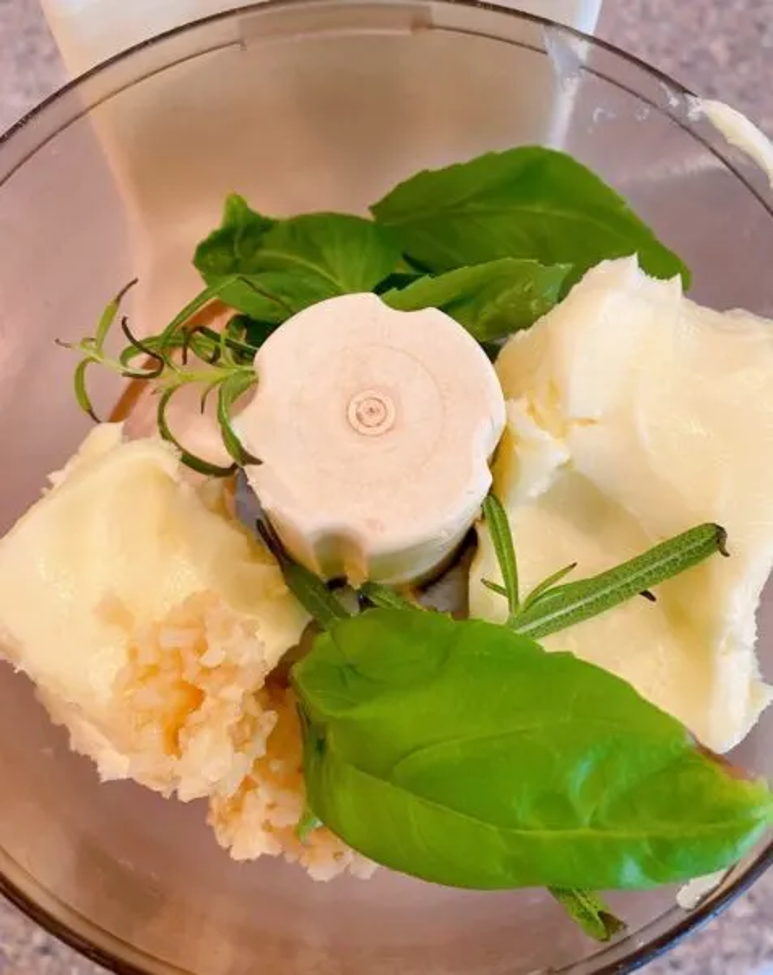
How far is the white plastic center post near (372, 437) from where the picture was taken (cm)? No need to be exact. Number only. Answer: 24
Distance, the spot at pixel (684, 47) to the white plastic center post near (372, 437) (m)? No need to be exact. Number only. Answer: 0.14
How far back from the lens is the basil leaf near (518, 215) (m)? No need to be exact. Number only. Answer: 0.28
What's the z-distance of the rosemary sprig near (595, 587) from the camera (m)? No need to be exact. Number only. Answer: 0.24
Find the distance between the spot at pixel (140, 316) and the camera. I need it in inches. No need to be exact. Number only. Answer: 13
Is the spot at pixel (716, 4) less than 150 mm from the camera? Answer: No.
